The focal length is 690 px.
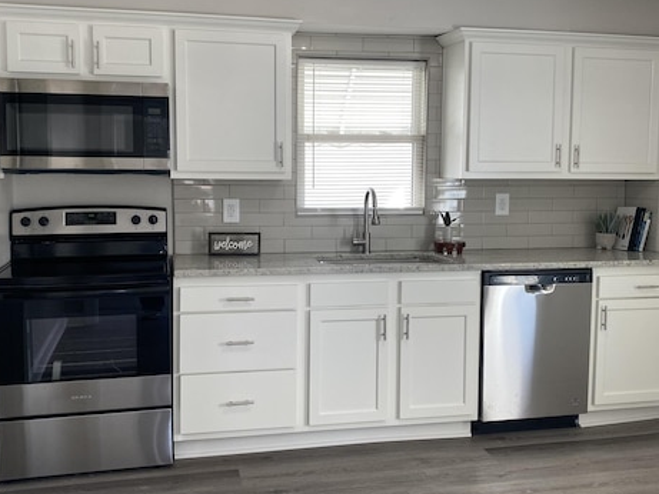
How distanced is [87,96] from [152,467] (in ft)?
5.55

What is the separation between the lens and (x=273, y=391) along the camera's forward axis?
3.26 m

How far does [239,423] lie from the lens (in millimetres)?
3235

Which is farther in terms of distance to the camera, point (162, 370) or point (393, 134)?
point (393, 134)

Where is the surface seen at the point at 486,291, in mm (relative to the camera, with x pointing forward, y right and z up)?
(3421, 773, -221)

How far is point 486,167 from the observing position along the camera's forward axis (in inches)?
143

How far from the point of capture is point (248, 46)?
10.9ft

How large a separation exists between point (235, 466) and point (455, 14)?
2503 mm

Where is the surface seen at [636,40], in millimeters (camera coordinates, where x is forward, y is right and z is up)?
(3727, 1659, 1116)

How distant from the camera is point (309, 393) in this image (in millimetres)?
3295

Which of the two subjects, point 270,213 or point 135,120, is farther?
point 270,213

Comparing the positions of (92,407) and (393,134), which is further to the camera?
(393,134)

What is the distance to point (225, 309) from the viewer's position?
317 centimetres

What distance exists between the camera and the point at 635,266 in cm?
357

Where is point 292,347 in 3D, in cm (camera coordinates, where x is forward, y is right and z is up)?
(326, -17, -47)

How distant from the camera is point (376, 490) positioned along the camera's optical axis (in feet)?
9.64

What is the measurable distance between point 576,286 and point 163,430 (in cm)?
211

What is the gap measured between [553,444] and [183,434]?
5.88 feet

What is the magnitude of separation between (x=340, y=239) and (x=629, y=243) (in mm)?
1642

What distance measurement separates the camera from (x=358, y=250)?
3.86 m

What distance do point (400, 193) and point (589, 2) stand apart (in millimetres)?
1451
